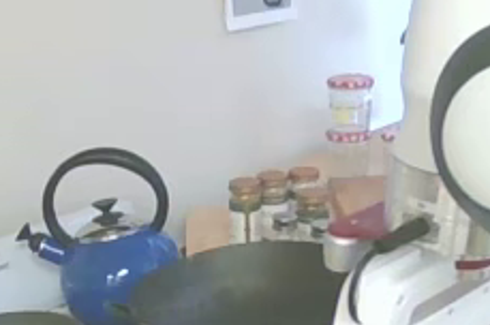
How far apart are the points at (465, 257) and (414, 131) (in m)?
0.083
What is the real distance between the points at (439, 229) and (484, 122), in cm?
14.0
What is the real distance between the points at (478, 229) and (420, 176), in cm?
4.5
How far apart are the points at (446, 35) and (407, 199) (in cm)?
9.7
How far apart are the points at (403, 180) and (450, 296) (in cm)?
8.0
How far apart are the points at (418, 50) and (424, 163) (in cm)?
6.3
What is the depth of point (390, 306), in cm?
46.8
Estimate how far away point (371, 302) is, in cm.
47.2
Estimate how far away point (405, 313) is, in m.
0.481
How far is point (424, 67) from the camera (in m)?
0.464
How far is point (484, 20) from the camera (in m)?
0.437
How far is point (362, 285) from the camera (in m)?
0.468
